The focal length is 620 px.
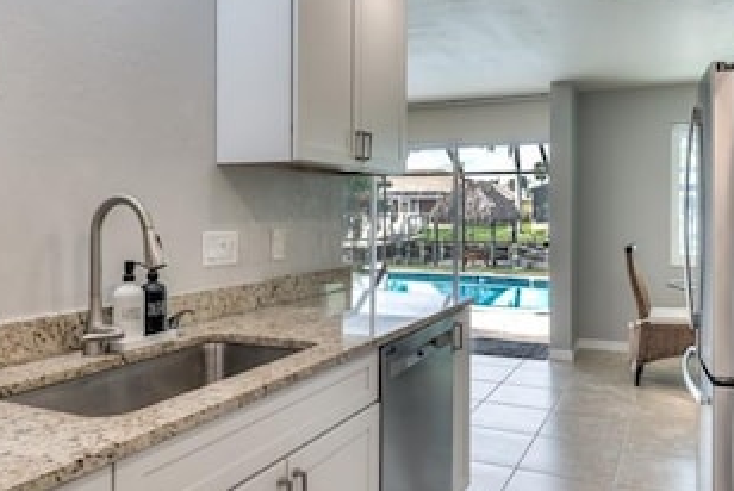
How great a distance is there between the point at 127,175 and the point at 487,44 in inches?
114

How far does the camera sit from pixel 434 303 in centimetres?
258

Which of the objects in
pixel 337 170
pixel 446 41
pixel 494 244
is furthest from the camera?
pixel 494 244

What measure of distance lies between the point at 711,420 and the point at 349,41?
1919 millimetres

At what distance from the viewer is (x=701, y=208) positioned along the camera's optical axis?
2.14 metres

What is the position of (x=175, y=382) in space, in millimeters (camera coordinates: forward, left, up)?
(1845, 526, -379)

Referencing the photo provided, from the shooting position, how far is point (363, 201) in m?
3.22

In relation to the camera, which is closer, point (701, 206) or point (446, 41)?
point (701, 206)

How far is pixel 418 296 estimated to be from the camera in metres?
2.82

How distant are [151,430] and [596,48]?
3.97 metres

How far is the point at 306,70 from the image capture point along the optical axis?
7.07ft

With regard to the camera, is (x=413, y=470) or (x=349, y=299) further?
(x=349, y=299)

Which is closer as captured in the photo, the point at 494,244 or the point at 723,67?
the point at 723,67

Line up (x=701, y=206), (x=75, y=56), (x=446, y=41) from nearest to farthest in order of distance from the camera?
(x=75, y=56) → (x=701, y=206) → (x=446, y=41)

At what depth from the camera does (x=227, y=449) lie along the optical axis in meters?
1.34

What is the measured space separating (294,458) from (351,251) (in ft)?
5.34

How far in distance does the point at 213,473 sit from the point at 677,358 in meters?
4.47

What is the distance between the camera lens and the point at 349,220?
3.08 m

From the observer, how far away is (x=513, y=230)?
23.9 ft

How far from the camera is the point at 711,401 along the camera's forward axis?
209 cm

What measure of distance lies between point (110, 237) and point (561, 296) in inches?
172

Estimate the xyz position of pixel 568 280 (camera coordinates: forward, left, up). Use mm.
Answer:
(5427, -1820, -299)

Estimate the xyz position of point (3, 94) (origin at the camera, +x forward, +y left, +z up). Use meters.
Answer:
(1.57, 0.86, 0.37)
